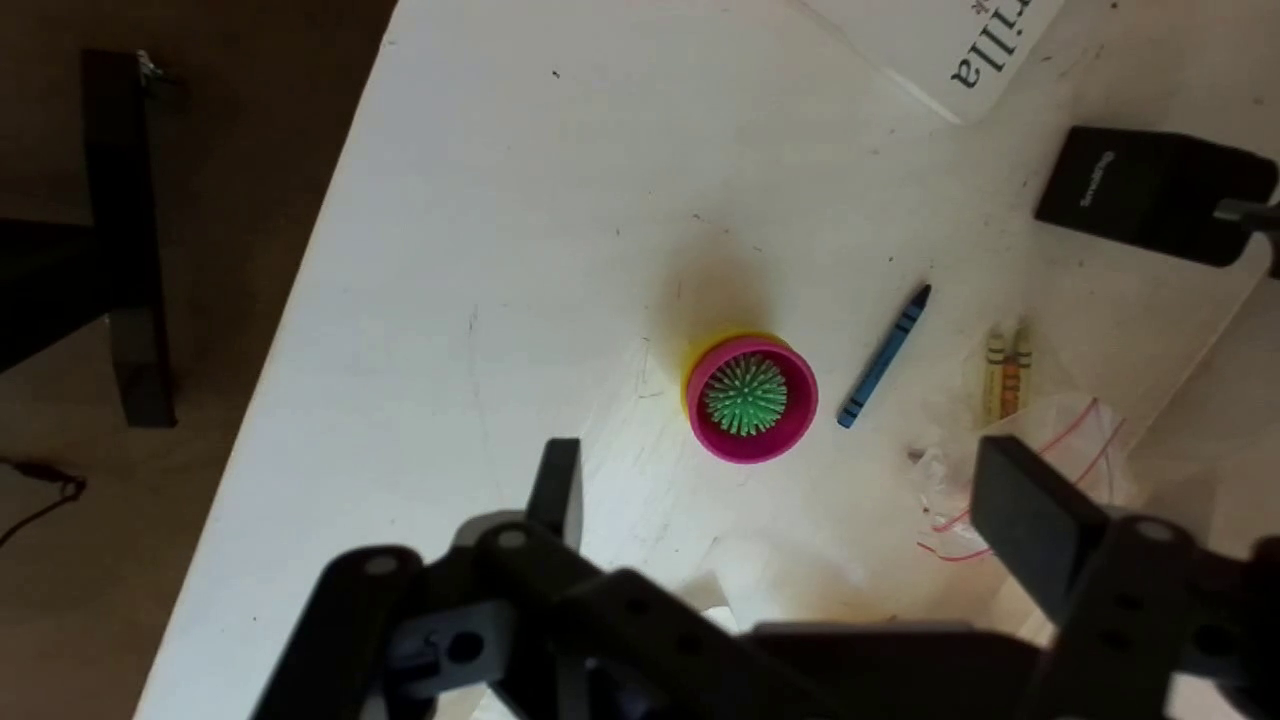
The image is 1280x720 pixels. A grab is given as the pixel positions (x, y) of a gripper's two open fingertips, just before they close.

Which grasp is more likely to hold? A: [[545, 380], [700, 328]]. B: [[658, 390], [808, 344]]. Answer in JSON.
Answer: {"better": "B", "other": "finger_hits_object"}

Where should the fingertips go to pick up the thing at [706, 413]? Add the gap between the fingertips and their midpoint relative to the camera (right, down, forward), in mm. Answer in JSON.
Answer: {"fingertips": [[668, 427], [805, 329]], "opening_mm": 81, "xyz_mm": [44, 7, 355]}

